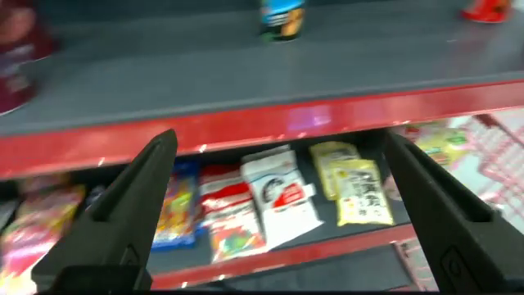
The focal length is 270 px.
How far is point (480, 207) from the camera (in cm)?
8.3
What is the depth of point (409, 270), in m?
0.932
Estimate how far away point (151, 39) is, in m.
0.422
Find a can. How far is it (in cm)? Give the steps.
Position in the image: (282, 11)
Endpoints: (262, 20), (302, 20)
Apparent span = 302 - 262 = 40 px
Physical span: about 5.9 cm
Distance = focal length * physical span / apparent span = 270 * 5.9 / 40 = 39.8 cm
